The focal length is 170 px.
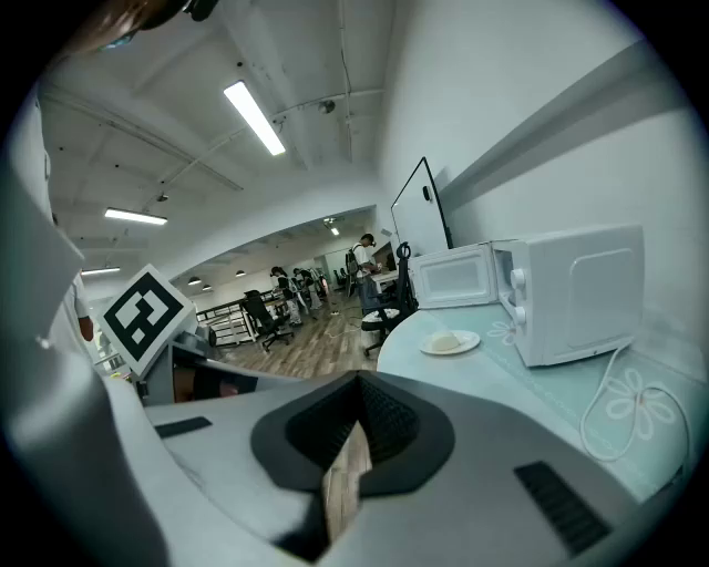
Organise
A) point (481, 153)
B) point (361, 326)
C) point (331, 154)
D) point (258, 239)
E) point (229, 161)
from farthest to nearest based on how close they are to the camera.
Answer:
point (258, 239) → point (331, 154) → point (229, 161) → point (361, 326) → point (481, 153)

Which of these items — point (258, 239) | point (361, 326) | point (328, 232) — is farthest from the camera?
point (328, 232)

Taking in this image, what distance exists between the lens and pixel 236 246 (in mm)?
3138

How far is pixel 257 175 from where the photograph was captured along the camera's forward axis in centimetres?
284.6

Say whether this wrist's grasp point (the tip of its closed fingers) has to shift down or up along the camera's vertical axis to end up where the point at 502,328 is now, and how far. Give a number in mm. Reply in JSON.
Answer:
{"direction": "down", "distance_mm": 75}

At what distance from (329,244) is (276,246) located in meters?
1.523

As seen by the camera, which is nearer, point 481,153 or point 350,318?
point 481,153

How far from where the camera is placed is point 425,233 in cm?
142.0

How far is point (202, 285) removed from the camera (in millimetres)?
4205

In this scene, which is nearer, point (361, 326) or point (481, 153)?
point (481, 153)

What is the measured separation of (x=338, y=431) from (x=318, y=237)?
4.774 meters

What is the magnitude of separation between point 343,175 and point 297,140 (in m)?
1.178

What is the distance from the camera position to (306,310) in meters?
4.370

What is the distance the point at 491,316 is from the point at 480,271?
0.187 metres

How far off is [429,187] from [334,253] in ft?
12.463

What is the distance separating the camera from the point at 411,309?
1664mm

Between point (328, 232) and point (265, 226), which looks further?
point (328, 232)

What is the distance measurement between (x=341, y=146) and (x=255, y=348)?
4409mm

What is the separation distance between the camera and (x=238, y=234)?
3115mm

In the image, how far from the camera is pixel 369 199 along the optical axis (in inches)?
123.53

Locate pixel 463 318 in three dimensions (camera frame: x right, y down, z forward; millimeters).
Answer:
(401, 120, 565)

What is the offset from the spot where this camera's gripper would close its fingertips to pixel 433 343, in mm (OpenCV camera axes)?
(217, 105, 317)

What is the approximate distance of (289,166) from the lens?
2913 mm

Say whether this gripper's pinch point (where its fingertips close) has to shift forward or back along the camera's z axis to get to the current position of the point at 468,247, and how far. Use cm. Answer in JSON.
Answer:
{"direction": "forward", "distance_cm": 48.4}

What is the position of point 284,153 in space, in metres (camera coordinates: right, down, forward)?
(-1.355, -2.468, 2.462)

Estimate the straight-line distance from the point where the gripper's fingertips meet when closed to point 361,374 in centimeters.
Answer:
1.4

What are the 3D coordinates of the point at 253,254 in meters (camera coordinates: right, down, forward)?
(-3.011, -0.939, 4.327)
